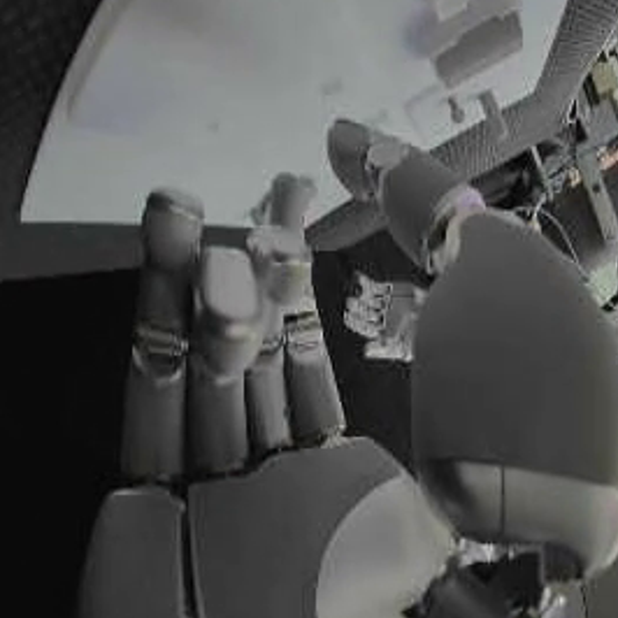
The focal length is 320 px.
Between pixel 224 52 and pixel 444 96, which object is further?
pixel 444 96

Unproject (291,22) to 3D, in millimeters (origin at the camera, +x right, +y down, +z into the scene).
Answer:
(-12, -115, 130)

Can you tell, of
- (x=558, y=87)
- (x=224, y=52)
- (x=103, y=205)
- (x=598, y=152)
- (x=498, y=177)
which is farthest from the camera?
(x=498, y=177)

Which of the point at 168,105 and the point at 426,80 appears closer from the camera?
the point at 168,105

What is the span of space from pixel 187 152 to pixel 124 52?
0.294 ft

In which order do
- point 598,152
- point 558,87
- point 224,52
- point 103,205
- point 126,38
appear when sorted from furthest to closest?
point 598,152 > point 558,87 > point 103,205 > point 224,52 > point 126,38

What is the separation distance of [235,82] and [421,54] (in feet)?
0.428

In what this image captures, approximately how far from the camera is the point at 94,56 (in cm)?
10.1

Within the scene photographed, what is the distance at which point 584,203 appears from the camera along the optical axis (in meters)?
0.919

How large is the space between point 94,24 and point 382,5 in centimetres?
14.3

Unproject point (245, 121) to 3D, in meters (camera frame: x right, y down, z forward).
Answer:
(-0.045, -0.100, 0.194)

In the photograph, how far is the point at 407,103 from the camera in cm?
23.7

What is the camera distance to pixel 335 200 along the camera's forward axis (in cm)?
41.5

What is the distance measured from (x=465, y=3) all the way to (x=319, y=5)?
0.087 metres

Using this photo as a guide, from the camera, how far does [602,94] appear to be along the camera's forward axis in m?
0.775

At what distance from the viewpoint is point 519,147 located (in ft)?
1.762

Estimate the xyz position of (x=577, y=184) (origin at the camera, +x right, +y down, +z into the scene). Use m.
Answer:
(1.119, -0.392, 0.951)

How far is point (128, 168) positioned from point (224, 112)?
0.073 m

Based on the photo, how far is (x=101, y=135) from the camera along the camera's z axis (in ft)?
0.475

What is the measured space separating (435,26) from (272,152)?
5.81 inches

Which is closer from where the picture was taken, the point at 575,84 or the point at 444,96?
the point at 444,96

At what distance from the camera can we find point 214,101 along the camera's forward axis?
0.537 ft

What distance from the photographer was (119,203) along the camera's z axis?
215 millimetres
